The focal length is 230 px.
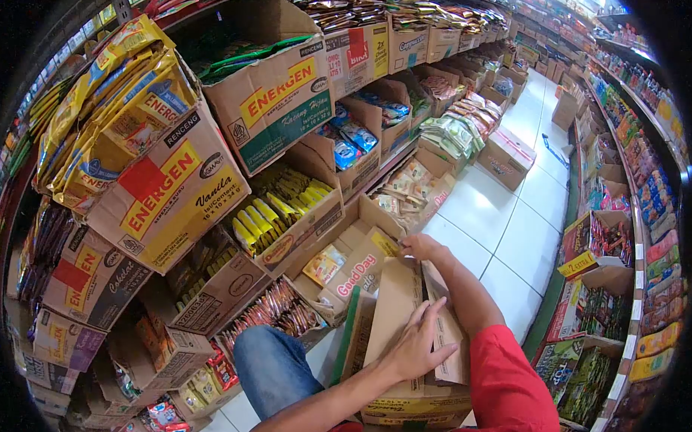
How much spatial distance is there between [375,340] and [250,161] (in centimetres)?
39.5

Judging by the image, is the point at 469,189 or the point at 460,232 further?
the point at 469,189

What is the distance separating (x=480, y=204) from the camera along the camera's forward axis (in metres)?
0.918

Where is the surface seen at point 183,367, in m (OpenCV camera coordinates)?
(-0.447, 0.411, 0.411)

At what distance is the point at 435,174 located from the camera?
0.944 metres

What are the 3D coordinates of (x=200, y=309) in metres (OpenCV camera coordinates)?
(-0.376, 0.237, 0.476)

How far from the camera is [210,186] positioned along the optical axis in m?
0.287

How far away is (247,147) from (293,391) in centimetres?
48.8

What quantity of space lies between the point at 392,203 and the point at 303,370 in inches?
26.28

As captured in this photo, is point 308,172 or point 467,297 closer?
point 467,297

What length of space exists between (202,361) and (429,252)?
0.708m

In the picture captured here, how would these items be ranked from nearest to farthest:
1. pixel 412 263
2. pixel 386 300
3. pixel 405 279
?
pixel 386 300, pixel 405 279, pixel 412 263

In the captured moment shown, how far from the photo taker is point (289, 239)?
1.913ft

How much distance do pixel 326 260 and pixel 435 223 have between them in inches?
18.85

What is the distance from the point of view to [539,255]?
78.1 centimetres

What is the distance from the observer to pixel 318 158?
24.66 inches

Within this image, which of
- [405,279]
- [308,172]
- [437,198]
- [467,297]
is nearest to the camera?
[467,297]

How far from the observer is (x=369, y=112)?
0.659 meters

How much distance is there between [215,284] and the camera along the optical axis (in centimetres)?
49.6

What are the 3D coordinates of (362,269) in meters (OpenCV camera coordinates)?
(0.057, 0.182, 0.776)

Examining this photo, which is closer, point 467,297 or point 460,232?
point 467,297

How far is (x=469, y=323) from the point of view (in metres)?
0.342

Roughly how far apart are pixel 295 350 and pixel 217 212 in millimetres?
391
